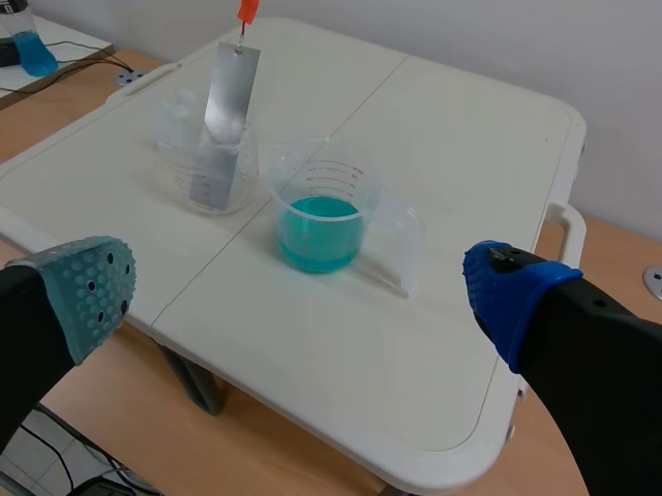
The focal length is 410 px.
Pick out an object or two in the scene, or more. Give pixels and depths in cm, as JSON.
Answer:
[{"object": "plate", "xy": [228, 104], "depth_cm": 38.1}]

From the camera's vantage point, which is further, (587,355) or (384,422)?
(384,422)

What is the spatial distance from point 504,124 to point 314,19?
1.372ft

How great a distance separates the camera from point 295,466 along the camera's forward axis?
47.1cm

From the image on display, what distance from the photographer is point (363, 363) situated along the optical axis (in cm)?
31.9

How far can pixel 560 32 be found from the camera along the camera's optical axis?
582mm

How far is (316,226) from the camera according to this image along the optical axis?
0.310m

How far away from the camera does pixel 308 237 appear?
324mm

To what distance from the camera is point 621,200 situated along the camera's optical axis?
0.713 m

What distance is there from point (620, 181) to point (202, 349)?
726 mm

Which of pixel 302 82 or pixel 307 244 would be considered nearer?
pixel 307 244

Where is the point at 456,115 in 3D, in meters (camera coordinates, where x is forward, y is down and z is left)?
(0.548, -0.177, -0.163)

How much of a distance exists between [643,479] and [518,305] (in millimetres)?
38

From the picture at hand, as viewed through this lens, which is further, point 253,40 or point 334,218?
point 253,40

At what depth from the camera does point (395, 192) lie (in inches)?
17.56

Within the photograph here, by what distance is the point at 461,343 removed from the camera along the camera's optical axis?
335mm

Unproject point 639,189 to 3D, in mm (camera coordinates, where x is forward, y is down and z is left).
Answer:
(682, -95, -518)

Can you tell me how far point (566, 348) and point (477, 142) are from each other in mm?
479
